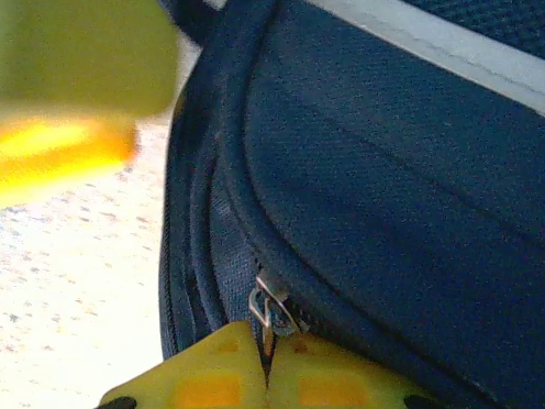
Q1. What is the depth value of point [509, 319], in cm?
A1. I'd say 6.7 cm.

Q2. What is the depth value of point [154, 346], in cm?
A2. I'd say 21.6 cm.

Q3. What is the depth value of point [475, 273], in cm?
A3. I'd say 7.0 cm.

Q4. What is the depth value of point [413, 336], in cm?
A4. I'd say 7.2 cm.

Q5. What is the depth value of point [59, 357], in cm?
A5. I'd say 22.5 cm.

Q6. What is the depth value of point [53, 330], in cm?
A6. I'd say 22.7 cm.

